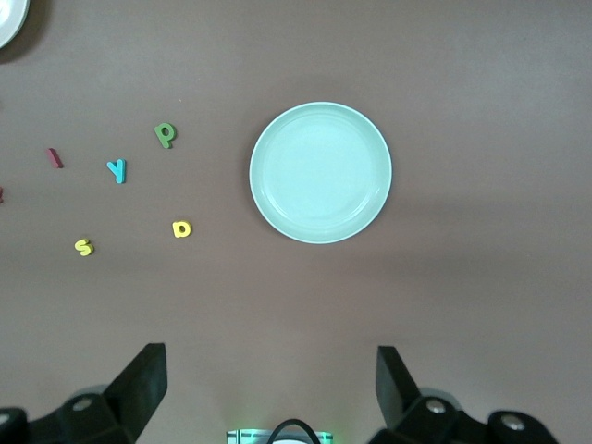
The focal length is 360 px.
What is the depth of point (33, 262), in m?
0.56
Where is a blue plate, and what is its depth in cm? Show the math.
Pixel: (321, 171)
Endpoints: (270, 223), (371, 122)
Size in pixels = √((371 - 270)² + (223 - 122)²) = 143 px
Physical size ≈ 19.8 cm
Distance from the camera = focal length × physical size / size in pixels = 360 × 19.8 / 143 = 49.8 cm
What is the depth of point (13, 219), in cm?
53.8
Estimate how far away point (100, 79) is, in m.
0.48
